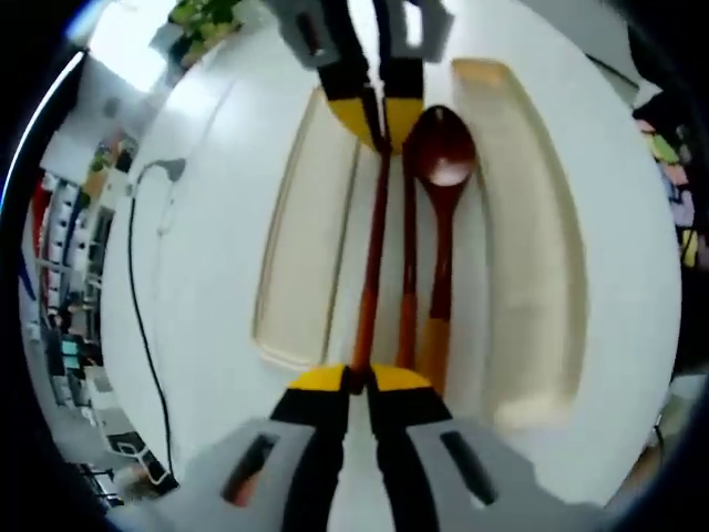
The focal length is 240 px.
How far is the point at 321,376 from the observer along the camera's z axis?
0.297ft

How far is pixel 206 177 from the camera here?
20.4 centimetres

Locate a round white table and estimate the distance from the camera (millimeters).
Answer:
[211, 222], 184 millimeters

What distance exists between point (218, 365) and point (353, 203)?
0.549ft

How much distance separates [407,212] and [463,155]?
48 millimetres

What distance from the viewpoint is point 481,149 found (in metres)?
0.123

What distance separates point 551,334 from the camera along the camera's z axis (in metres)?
0.092

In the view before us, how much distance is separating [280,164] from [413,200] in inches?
4.44

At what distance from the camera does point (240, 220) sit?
0.170 metres

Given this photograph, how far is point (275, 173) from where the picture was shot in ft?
0.553

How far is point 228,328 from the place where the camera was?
0.155 m

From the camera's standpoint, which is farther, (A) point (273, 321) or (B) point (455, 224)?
(A) point (273, 321)

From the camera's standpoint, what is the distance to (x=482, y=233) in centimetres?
11.5

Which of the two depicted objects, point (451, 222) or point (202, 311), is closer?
point (451, 222)

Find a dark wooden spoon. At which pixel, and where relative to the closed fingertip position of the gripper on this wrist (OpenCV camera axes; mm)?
(442, 154), offset (49, -112, -7)

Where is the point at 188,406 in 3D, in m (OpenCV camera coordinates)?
(-0.183, 0.153, 0.158)

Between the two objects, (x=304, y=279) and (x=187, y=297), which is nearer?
(x=304, y=279)

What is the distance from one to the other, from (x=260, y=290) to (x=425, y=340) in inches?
4.36

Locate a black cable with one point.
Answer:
(133, 289)

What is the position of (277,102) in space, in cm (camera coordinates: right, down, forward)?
(-9.0, -17.1, 19.4)
